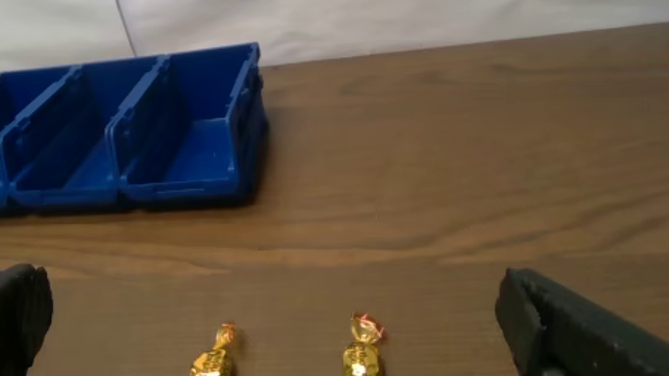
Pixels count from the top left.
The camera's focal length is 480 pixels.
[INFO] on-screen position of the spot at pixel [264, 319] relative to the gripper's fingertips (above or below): below
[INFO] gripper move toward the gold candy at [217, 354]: 1.4 inches left, 6.5 inches down, 3.9 inches forward
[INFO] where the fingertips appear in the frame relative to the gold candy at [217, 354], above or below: above
